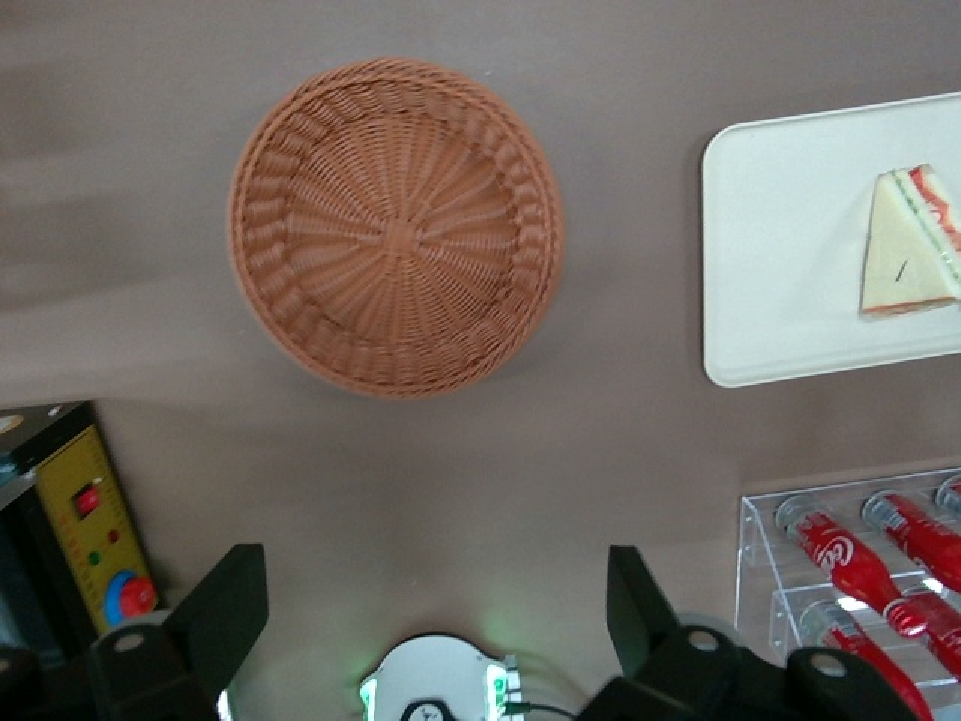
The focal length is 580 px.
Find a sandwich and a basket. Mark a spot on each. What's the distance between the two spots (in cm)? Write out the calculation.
Sandwich: pixel (910, 248), depth ≈ 54.1 cm
Basket: pixel (395, 226), depth ≈ 54.4 cm
Gap across the image ≈ 48.2 cm
Depth gap = 54.4 - 54.1 = 0.3 cm
Total distance = √(gap across the image² + depth gap²) = √(48.2² + 0.3²) = 48.2 cm
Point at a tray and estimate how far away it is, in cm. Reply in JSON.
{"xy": [765, 269], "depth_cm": 59.4}
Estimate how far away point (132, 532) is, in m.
0.64
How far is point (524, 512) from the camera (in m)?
0.68
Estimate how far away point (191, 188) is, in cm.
53.7
